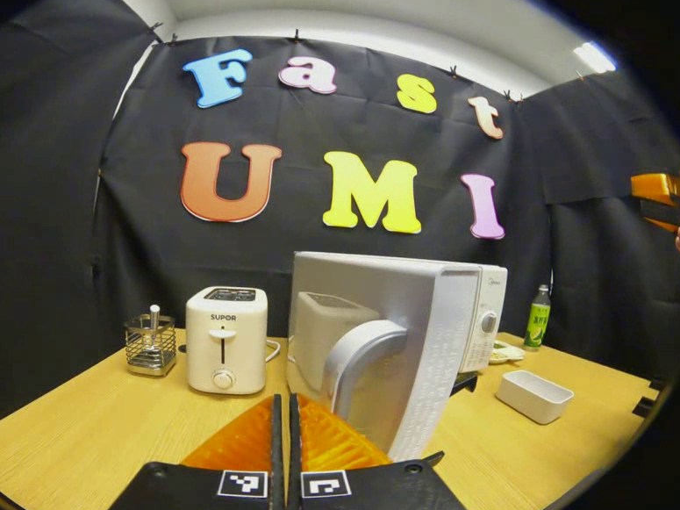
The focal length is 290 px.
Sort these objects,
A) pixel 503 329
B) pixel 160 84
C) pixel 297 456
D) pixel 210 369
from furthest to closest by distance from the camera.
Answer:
pixel 503 329
pixel 160 84
pixel 210 369
pixel 297 456

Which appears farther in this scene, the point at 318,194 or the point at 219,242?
the point at 318,194

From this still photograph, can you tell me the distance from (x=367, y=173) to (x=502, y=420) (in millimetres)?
886

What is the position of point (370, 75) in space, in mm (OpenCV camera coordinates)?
(174, -879, 983)

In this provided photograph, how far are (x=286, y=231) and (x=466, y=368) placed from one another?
652 millimetres

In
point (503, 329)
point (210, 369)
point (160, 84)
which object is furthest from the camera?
point (503, 329)

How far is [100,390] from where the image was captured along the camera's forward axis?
25.1cm

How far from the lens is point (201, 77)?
2.576 ft

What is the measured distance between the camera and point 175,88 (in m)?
0.748

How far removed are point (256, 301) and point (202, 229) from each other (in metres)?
0.476

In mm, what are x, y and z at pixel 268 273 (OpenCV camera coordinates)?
(-211, 62, 815)

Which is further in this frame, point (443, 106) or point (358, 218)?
point (443, 106)

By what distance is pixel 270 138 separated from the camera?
33.74 inches

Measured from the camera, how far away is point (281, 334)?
0.807 m

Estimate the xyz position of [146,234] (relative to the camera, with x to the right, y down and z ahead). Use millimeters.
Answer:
(-566, -81, 690)

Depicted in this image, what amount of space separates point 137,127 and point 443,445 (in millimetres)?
1207

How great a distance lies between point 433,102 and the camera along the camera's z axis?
104.8 centimetres

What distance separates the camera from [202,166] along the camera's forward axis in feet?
2.528

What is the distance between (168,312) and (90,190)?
503 mm

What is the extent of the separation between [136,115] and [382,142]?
0.902 m

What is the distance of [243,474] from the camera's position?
55 mm

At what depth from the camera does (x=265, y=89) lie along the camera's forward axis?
863 millimetres
